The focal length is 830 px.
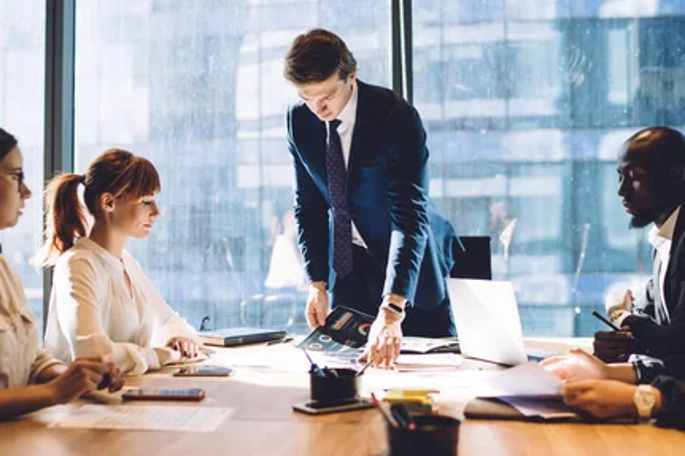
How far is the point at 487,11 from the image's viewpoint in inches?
148

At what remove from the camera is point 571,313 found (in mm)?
3837

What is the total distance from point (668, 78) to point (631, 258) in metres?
0.82

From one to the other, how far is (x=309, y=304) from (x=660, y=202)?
1.09m

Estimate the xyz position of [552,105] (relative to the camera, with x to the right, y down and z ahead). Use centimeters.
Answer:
(95, -55, 376)

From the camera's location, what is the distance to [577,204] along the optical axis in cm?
380

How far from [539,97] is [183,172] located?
171cm

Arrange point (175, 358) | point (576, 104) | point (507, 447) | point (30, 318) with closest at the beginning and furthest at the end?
point (507, 447) < point (30, 318) < point (175, 358) < point (576, 104)

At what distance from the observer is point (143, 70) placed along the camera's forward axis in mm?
4006

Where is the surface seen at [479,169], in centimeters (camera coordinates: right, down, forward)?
(62, -27, 379)

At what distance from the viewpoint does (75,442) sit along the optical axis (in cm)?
141

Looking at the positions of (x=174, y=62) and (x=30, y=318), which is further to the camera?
(x=174, y=62)

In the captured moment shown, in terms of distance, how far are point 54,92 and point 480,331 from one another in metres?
2.53

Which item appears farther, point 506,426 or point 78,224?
point 78,224

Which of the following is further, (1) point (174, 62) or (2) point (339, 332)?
(1) point (174, 62)

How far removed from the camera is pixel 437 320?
2875mm

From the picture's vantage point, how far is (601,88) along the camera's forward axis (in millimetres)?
3741

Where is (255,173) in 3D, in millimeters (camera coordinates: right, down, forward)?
(-420, -259, 3965)

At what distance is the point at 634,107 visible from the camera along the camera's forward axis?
374 centimetres

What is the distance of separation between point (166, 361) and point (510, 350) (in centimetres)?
90

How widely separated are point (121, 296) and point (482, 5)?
7.44 feet

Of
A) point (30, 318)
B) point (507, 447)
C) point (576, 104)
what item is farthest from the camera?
point (576, 104)

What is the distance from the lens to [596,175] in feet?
12.4
